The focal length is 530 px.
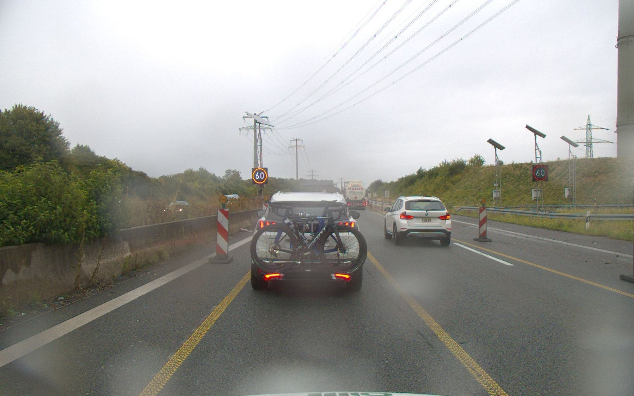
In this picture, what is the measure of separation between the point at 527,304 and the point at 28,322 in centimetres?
663

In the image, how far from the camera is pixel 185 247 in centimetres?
1415

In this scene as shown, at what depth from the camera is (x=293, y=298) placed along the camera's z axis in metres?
7.31

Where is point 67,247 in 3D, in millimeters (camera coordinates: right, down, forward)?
(-3987, 778, 8345)

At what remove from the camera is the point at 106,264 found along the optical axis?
9.59 meters

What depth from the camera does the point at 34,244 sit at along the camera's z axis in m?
7.68

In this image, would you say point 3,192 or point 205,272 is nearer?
point 3,192

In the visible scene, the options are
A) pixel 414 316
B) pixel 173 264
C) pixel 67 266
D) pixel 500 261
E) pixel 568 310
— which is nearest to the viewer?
pixel 414 316

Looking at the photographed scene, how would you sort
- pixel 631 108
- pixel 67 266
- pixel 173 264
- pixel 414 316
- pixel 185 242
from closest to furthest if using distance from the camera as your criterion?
pixel 414 316 → pixel 67 266 → pixel 173 264 → pixel 185 242 → pixel 631 108

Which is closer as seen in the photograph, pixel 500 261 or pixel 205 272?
pixel 205 272

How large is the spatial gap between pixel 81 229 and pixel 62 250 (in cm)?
43

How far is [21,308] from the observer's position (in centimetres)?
673

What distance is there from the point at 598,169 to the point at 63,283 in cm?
6851

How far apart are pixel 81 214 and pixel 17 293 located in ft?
5.72

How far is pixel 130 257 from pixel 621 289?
8.95m

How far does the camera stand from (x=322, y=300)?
737 cm

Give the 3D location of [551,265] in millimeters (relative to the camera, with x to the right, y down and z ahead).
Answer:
(5301, 1551, 12340)

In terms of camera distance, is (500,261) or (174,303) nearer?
(174,303)

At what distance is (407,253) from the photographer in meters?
14.5

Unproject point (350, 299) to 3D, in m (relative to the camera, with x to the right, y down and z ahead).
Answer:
(0.40, 1.43, 7.62)

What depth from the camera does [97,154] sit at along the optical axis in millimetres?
77061

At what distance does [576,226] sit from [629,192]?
39421 mm

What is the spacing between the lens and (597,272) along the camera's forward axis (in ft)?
36.4
